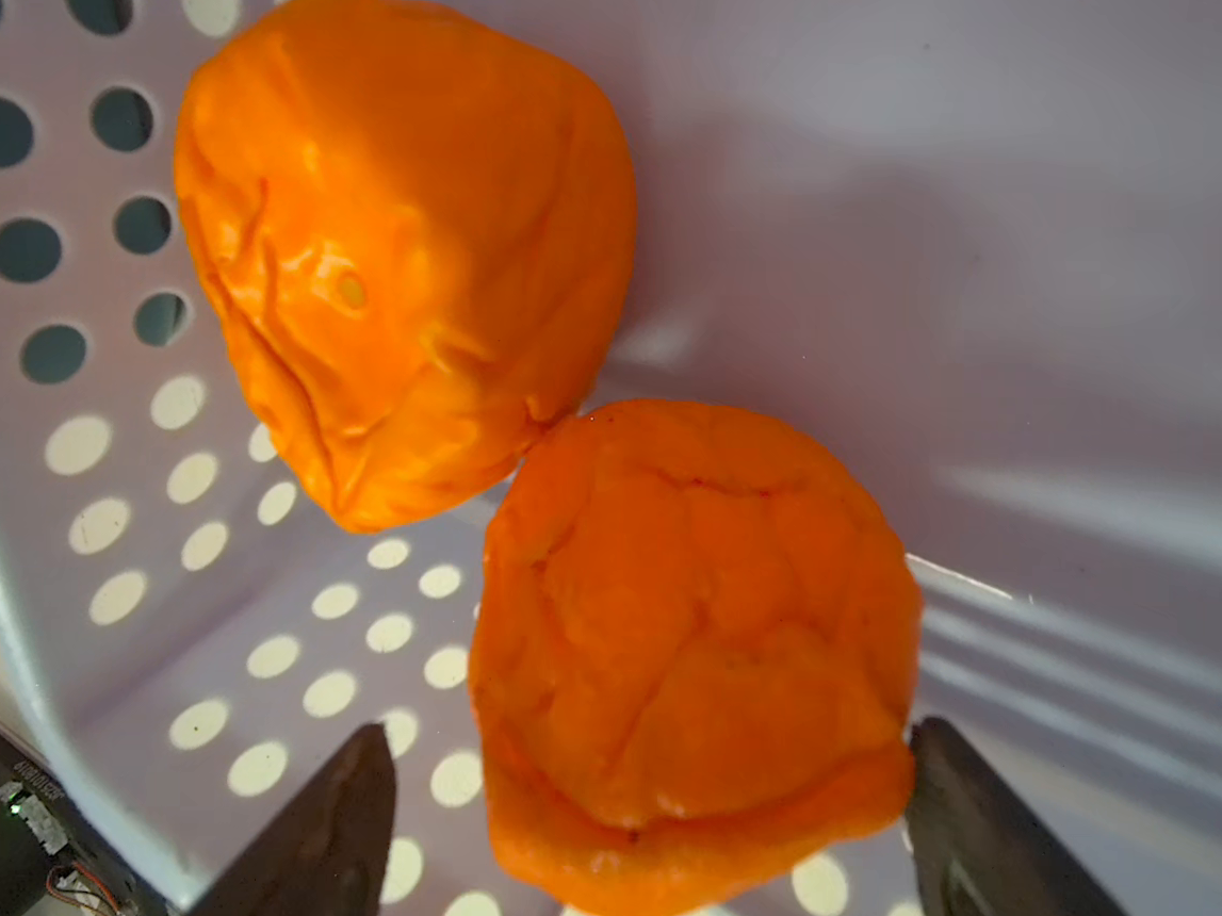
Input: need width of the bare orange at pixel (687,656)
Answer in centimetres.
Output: roughly 5.8 cm
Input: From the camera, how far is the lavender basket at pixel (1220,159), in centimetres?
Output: roughly 9.0 cm
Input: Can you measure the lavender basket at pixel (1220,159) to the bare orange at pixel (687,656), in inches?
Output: roughly 3.5 in
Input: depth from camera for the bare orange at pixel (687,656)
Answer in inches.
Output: roughly 3.4 in
